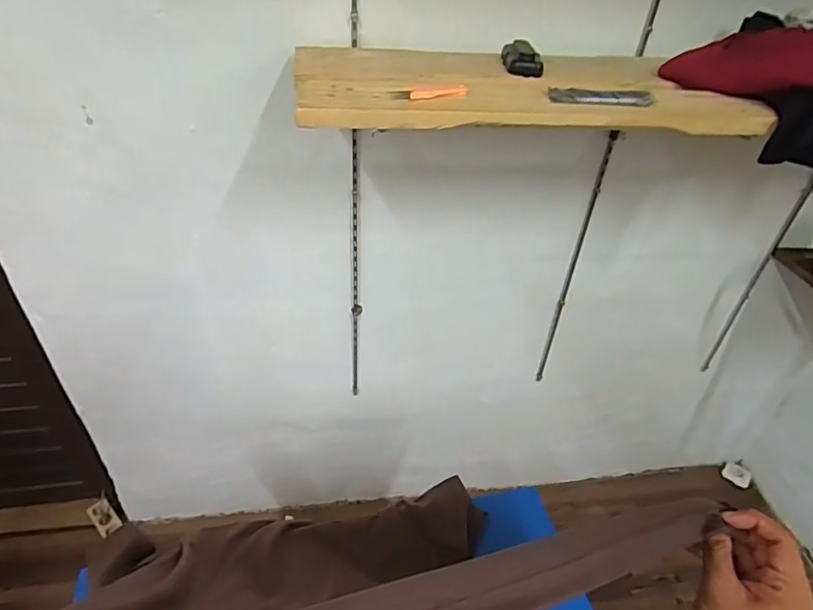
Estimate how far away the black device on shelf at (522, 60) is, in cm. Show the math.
Edge pixels: (500, 58), (541, 58)
Real size ~ 6.1 cm
Apparent size = 541 - 500 = 41 px
Focal length ~ 520 px
Distance = focal length * real size / apparent size = 520 * 6.1 / 41 = 77.4 cm
